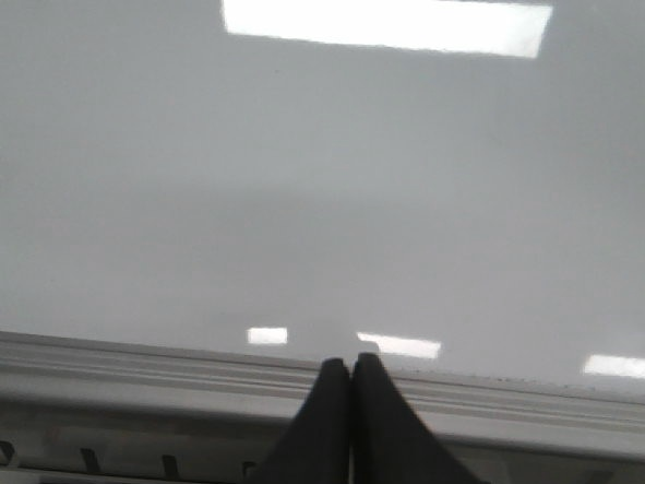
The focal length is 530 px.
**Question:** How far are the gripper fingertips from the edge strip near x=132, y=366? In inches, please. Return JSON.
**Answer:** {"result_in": 3.4}

